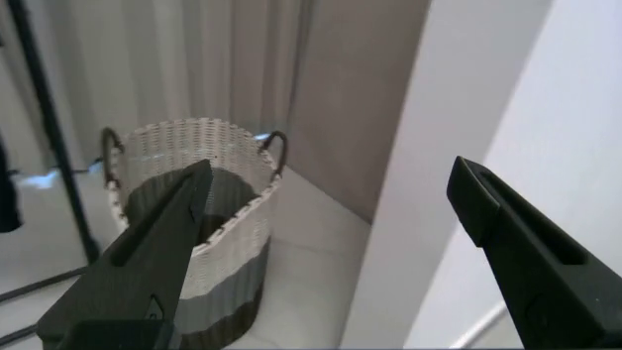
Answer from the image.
how far behind pixel <495, 160>, depth-wise, is pixel <262, 185>? Answer in meters. Round it. Reply in plain English.
Answer: Approximately 0.42 m.
Please report the distance between the lens and pixel <36, 289>. Answer in meters. Round it. Reply in plain English.
Answer: Roughly 0.84 m.
Say which is more distant from the camera: pixel <327, 103> or pixel <14, 221>. Reply in plain English.
Answer: It's pixel <327, 103>.
Depth-wise, pixel <51, 106> or pixel <384, 41>: which comes first? Reply in plain English.
Answer: Pixel <51, 106> is closer to the camera.
Give me the direct distance from pixel <51, 106> to pixel <384, 41>. Answer in meters. Round it. Reply in plain English.
Answer: Just about 1.01 m.
Quick check: how far is pixel <14, 221> from pixel <495, 160>? Answer in meters. Round it. Reply in plain English.
Answer: Around 0.84 m, point to point.
